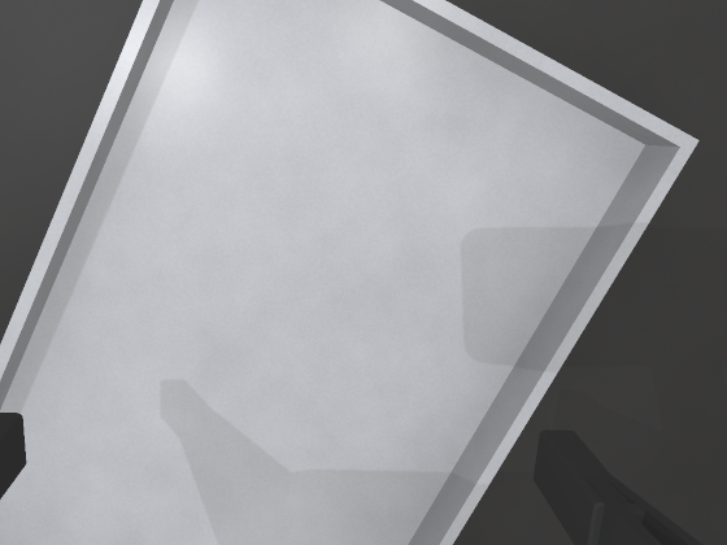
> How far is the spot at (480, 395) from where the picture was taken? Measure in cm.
About 24 cm.
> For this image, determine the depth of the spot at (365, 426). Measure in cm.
About 23 cm.
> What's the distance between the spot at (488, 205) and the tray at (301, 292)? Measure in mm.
About 66 mm.
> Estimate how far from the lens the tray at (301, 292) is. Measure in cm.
About 22 cm.
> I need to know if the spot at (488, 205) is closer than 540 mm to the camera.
Yes.
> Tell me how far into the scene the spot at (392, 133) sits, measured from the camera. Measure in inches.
About 8 in.
